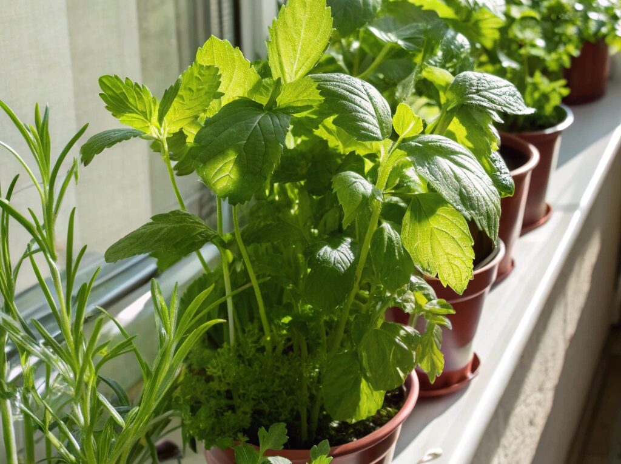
At full length, the plastic plant pot @ column 515, row 203 measures close to 115 millimetres.
The depth of the green stem @ column 226, row 276 is 641 millimetres.
Between the plant stem @ column 361, row 259 and the brown plant pot @ column 461, row 327, the nearer to the camera turns out to be the plant stem.
In reality, the green stem @ column 226, row 276 is 4 millimetres wide.
